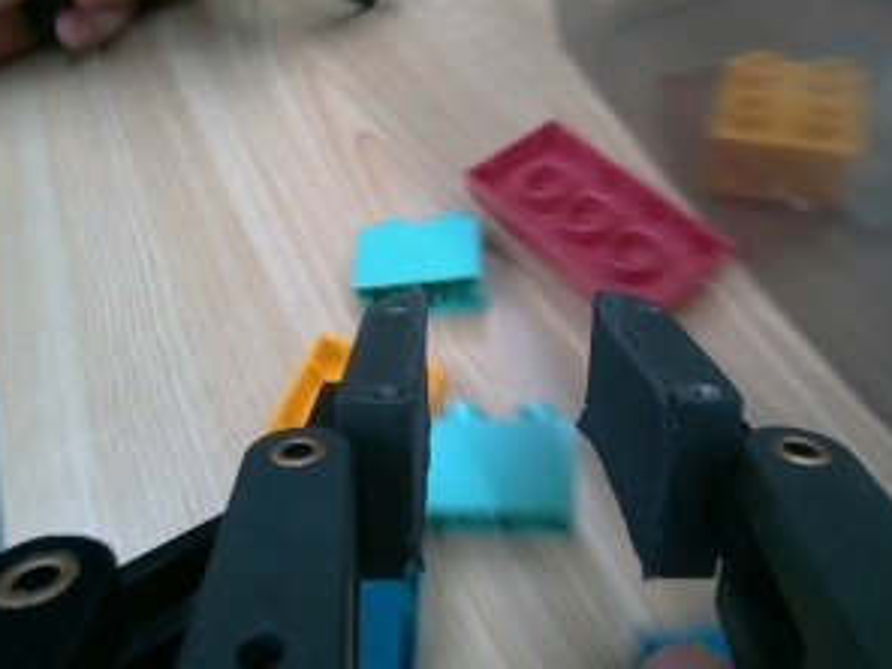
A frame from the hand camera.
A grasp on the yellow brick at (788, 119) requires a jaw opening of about 3.4 cm.
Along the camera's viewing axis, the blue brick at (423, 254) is 16.0 cm out.
